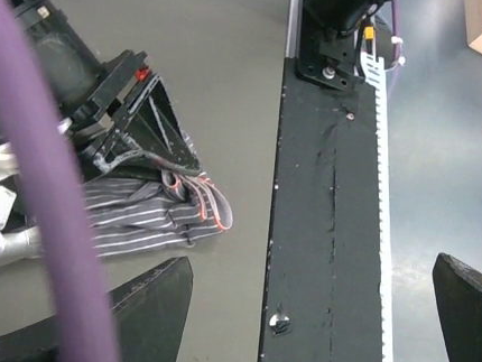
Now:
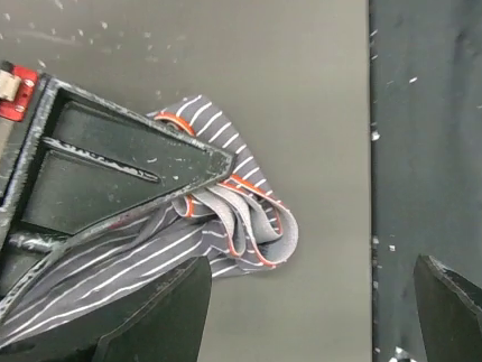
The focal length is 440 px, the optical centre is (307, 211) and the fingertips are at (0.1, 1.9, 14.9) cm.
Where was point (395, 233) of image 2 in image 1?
[282, 239]
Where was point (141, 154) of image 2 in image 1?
[168, 136]
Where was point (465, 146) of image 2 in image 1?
[319, 203]
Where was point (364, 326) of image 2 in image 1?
[260, 291]
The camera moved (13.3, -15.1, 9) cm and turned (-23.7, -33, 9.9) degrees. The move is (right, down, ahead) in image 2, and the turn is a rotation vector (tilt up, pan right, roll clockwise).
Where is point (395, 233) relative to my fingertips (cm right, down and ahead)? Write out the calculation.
Same point in image 1: (282, 239)
Lens distortion: small
Without the rotation = (282, 239) rotated by (23.7, 33, -9.9) degrees = (557, 13)
Shift in y = 13 - 233 = -220 px
Pixels from centre = 13 - 211 = -198 px
Depth = (focal length · move down - pixels from centre · move ahead) / shift = (440 · (-15.1) - (-198) · 9) / (-220) = (-6644 - (-1782)) / (-220) = -4862 / (-220) = 22.1 cm
Right of the camera = (x - centre x) · depth / focal length = (395 - 307) · 22.1 / 440 = 4.4 cm
Down from the camera = (y - centre y) · depth / focal length = (233 - 211) · 22.1 / 440 = 1.1 cm
From the fingertips = (right, down, depth) - fingertips = (4.4, 1.1, 22.1) - (0.1, 1.9, 14.9) = (4.3, -0.8, 7.2) cm
Is that point where the fingertips would close? no
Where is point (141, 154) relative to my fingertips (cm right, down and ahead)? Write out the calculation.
Same point in image 1: (168, 136)
Lens distortion: small
Without the rotation = (168, 136) rotated by (23.7, 33, -9.9) degrees = (399, -72)
Shift in x = 399 - 141 = 258 px
Pixels from centre = 399 - 307 = 92 px
Depth = (focal length · move right - pixels from centre · move ahead) / shift = (440 · 13.3 - 92 · 9) / 258 = (5852 - 828) / 258 = 5024 / 258 = 19.5 cm
Right of the camera = (x - centre x) · depth / focal length = (141 - 307) · 19.5 / 440 = -7.4 cm
Down from the camera = (y - centre y) · depth / focal length = (154 - 211) · 19.5 / 440 = -2.5 cm
From the fingertips = (right, down, depth) - fingertips = (-7.4, -2.5, 19.5) - (0.1, 1.9, 14.9) = (-7.5, -4.4, 4.6) cm
Is that point where the fingertips would close? no
